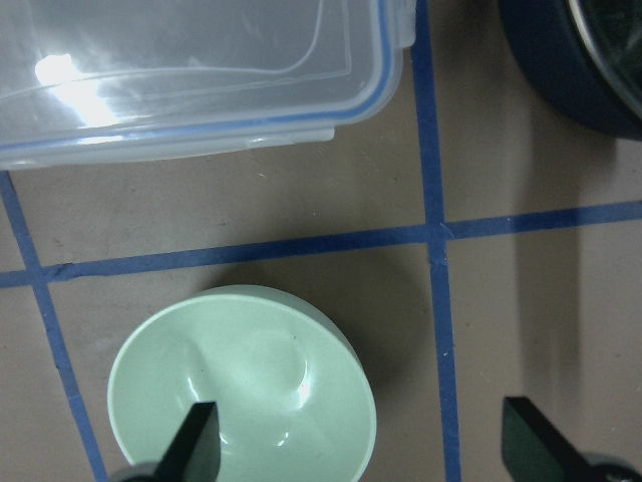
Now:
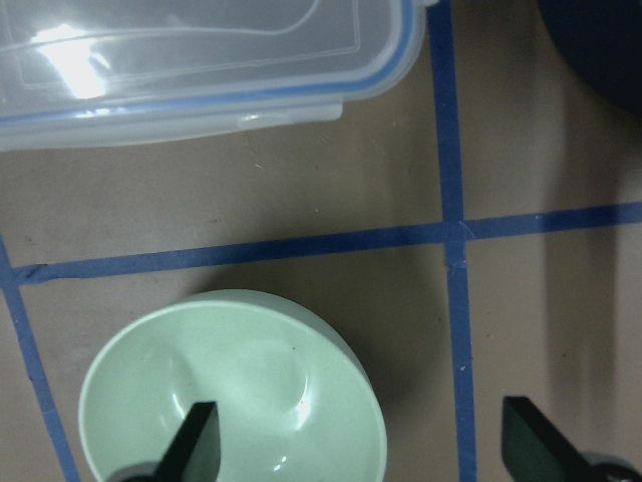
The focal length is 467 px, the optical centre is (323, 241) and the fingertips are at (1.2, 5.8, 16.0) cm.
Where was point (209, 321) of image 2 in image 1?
[219, 314]
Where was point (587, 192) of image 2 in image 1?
[552, 197]
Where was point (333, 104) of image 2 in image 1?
[326, 129]
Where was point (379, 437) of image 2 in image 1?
[370, 417]
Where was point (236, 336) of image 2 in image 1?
[243, 327]
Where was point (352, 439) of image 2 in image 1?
[347, 417]
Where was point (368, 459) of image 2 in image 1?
[360, 436]
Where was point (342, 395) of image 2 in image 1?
[338, 379]
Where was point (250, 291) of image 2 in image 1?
[256, 286]
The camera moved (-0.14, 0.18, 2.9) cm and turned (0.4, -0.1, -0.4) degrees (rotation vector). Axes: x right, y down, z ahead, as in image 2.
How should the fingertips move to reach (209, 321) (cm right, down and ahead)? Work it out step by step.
Same point in image 1: (219, 314)
Lens distortion: small
Corrected for the turn = (219, 314) rotated by (-0.4, 0.1, 0.4) degrees = (219, 317)
Parallax in x = 219 - 209 = 10 px
Pixels from centre = 219 - 323 = -104 px
Depth = (focal length * move right - pixels from centre * move ahead) / parallax = (467 * (-0.14) - (-104) * 2.9) / 10 = (-65.38 - (-301.6)) / 10 = 236.22 / 10 = 23.6 cm
Right of the camera = (x - centre x) * depth / focal length = (209 - 323) * 23.6 / 467 = -5.8 cm
Down from the camera = (y - centre y) * depth / focal length = (321 - 241) * 23.6 / 467 = 4.0 cm
From the fingertips = (right, down, depth) - fingertips = (-5.8, 4.0, 23.6) - (1.2, 5.8, 16.0) = (-7.0, -1.8, 7.6) cm
If I closed now, would that point be between the fingertips? no
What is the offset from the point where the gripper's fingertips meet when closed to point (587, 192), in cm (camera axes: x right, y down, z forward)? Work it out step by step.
Same point in image 1: (552, 197)
Lens distortion: small
Corrected for the turn = (552, 197) rotated by (-0.4, 0.1, 0.4) degrees = (553, 202)
Parallax in x = 553 - 587 = -34 px
Pixels from centre = 553 - 323 = 230 px
Depth = (focal length * move right - pixels from centre * move ahead) / parallax = (467 * (-0.14) - 230 * 2.9) / (-34) = (-65.38 - 667) / (-34) = -732.38 / (-34) = 21.5 cm
Right of the camera = (x - centre x) * depth / focal length = (587 - 323) * 21.5 / 467 = 12.2 cm
Down from the camera = (y - centre y) * depth / focal length = (192 - 241) * 21.5 / 467 = -2.3 cm
From the fingertips = (right, down, depth) - fingertips = (12.2, -2.3, 21.5) - (1.2, 5.8, 16.0) = (11.0, -8.1, 5.5) cm
If I closed now, would that point be between the fingertips? no
